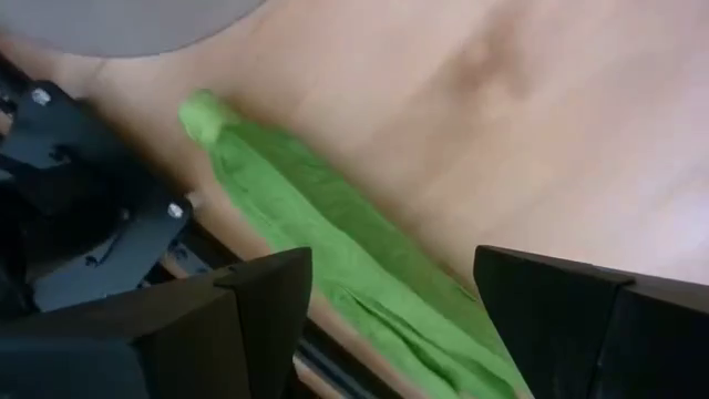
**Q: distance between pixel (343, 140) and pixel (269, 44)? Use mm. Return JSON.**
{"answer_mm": 69}

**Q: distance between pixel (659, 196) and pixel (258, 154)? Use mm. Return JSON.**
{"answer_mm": 215}

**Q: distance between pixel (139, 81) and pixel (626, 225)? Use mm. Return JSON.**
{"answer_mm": 308}

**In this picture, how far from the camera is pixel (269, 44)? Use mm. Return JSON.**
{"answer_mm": 206}

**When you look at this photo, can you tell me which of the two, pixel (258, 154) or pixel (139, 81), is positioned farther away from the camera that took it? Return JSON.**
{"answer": "pixel (139, 81)"}

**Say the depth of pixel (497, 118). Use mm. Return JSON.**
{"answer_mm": 193}

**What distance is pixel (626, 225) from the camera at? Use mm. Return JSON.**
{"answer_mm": 198}

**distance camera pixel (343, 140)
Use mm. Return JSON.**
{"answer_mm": 216}

